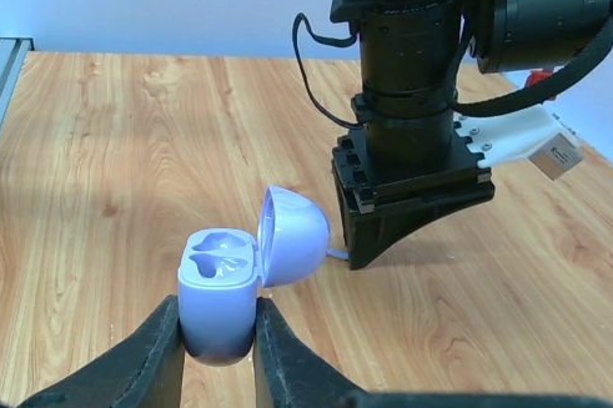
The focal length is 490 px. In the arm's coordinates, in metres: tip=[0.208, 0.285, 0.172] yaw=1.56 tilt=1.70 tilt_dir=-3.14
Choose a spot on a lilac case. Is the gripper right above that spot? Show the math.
Lilac case: pixel (224, 267)
Spot straight below the gripper: (220, 308)
Gap right in the image ≈ -0.002 m
Gap up in the image ≈ -0.008 m (measured in the arm's xy plane; from this camera angle, the point appears above the landing spot)
Image right, in the arm's axes = (cos(yaw), sin(yaw)) = (cos(1.56), sin(1.56)) = (0.011, 1.000)
Image up, in the arm's axes = (-sin(yaw), cos(yaw)) = (-1.000, 0.011)
Move = gap right × image right + gap up × image up = -0.002 × (0.011, 1.000) + (-0.008) × (-1.000, 0.011) = (0.008, -0.002) m
Goal = tip + move = (0.208, 0.285) + (0.008, -0.002) = (0.216, 0.283) m
Length of the move = √(0.008² + (-0.002)²) = 0.008 m
Lined up (within 0.02 m)? 0.008 < 0.02, so yes
